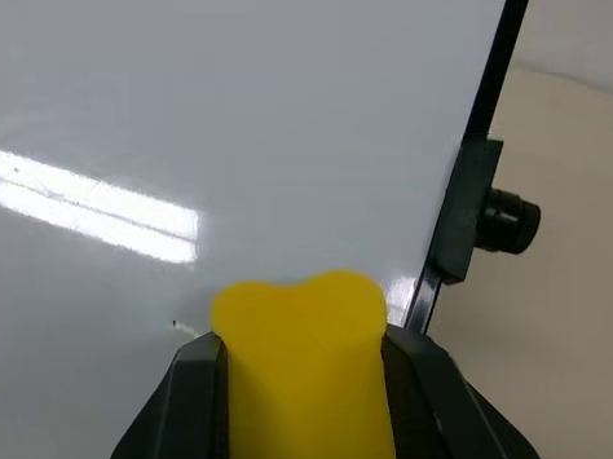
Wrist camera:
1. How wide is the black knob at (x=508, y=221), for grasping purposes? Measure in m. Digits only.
0.014
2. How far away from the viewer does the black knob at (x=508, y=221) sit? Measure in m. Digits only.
0.120
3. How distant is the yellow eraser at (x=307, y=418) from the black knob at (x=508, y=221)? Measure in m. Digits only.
0.072
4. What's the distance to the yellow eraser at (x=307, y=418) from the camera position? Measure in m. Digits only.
0.089
